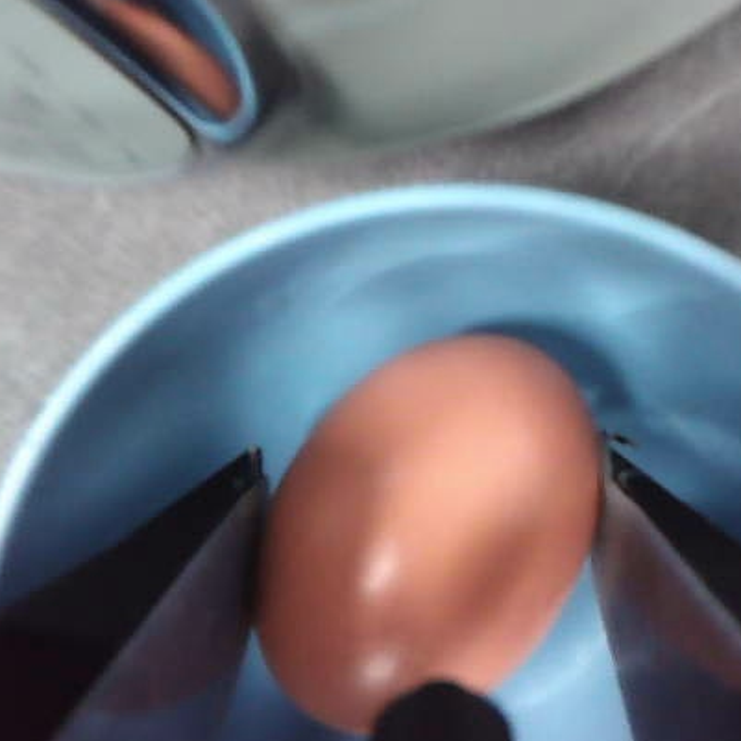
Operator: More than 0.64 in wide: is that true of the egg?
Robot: yes
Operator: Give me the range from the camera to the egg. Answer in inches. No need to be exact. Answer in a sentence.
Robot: That's 4 in.
